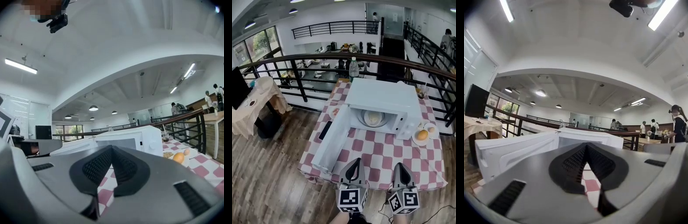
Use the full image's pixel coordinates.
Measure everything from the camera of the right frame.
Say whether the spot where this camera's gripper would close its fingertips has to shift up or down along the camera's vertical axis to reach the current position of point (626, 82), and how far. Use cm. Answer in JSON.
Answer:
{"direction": "up", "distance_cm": 73.8}

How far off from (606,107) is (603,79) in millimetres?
3408

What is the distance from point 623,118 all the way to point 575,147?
5.377m

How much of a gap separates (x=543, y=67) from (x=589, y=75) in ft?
3.614

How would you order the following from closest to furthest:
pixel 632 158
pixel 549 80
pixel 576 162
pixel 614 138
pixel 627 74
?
1. pixel 632 158
2. pixel 576 162
3. pixel 614 138
4. pixel 627 74
5. pixel 549 80

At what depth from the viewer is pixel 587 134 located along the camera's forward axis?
385 mm

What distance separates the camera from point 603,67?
1.274m

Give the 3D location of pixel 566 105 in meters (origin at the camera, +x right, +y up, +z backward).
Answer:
(-0.631, 0.454, -4.417)

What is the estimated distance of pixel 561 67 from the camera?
1287mm

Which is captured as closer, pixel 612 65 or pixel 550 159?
pixel 550 159

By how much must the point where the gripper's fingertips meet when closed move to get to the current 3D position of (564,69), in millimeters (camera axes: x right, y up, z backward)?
(-282, 962, -1181)

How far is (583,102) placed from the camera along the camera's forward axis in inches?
173.80

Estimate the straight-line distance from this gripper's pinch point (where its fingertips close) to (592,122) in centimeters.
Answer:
439.8

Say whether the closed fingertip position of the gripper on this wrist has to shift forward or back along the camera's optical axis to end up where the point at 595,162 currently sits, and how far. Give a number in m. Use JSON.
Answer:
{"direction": "back", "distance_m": 0.032}

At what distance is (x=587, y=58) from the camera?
4.310 feet

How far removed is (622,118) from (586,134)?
16.580ft

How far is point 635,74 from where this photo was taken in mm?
1246

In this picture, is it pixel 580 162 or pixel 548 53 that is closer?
pixel 580 162

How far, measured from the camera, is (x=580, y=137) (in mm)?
382

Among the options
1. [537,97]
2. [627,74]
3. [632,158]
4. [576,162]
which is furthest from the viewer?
[537,97]

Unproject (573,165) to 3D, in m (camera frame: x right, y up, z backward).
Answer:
(-0.005, -0.067, -0.071)

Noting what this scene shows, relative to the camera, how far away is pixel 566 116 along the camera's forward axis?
14.262ft

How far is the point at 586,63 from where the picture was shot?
1.293m

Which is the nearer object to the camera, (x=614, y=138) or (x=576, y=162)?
(x=576, y=162)

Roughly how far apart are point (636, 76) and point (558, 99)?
14.180ft

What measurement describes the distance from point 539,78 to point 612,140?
3.834 m

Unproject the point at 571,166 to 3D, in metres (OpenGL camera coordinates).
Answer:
(-0.007, -0.066, -0.067)
